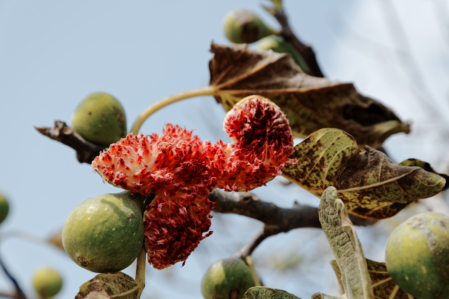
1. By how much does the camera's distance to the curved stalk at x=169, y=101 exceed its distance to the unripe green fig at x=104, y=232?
The gap is 93 millimetres.
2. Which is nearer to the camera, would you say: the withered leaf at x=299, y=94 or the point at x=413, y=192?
The point at x=413, y=192 sits closer.
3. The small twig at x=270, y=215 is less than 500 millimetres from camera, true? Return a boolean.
True
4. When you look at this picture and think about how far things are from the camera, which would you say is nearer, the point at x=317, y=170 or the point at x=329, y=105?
The point at x=317, y=170 sits closer.
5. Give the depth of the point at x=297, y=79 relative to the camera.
I'd estimate 291 millimetres.
